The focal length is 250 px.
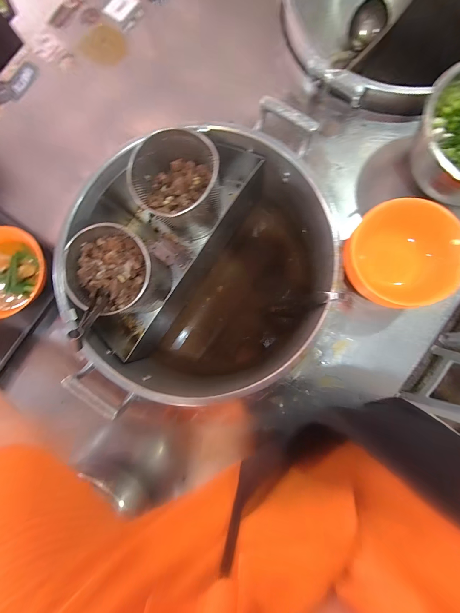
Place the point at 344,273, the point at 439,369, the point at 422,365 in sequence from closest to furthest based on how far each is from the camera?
the point at 344,273, the point at 439,369, the point at 422,365

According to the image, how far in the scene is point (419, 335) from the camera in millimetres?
422

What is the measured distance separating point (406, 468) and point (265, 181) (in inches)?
19.80

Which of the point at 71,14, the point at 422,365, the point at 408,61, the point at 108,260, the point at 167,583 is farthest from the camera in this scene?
the point at 422,365

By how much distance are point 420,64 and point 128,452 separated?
117.3 centimetres

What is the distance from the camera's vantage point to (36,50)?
0.55 m

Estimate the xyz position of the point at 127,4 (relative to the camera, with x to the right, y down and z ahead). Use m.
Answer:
(-0.215, -0.639, 0.530)

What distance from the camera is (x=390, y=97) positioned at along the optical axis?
44.9 centimetres

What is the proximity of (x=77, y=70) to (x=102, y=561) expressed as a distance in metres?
0.81

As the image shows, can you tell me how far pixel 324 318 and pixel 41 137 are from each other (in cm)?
71.1

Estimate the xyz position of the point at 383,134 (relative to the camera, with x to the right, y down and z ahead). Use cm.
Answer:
(28.0, -31.2, 45.6)

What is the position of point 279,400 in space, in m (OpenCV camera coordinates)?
(0.085, 0.162, 0.431)

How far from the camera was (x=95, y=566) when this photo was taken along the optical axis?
16.4 cm

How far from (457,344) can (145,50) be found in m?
1.72

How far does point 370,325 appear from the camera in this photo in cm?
43.3

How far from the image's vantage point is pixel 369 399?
1.363ft

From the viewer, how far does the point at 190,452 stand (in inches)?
17.62

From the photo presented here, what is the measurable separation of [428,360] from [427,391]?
233 millimetres

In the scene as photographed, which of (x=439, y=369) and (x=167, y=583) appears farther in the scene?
(x=439, y=369)

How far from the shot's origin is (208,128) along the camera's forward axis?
430 millimetres

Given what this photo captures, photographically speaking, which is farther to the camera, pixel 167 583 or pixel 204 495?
pixel 204 495

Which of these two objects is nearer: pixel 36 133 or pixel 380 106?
pixel 380 106

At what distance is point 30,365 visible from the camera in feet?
1.55
